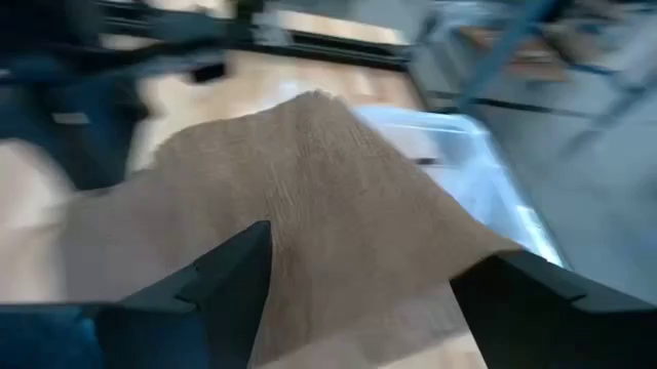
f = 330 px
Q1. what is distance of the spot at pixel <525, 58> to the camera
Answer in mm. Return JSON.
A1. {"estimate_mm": 1706}

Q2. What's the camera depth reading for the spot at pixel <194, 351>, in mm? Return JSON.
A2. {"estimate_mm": 56}

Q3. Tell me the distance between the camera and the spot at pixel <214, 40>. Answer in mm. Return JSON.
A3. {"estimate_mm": 192}

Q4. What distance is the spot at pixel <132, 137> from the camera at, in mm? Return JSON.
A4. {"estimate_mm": 181}

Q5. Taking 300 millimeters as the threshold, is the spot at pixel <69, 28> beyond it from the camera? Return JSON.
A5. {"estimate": false}

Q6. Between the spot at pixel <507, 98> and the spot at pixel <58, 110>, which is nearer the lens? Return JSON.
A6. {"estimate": "spot at pixel <58, 110>"}

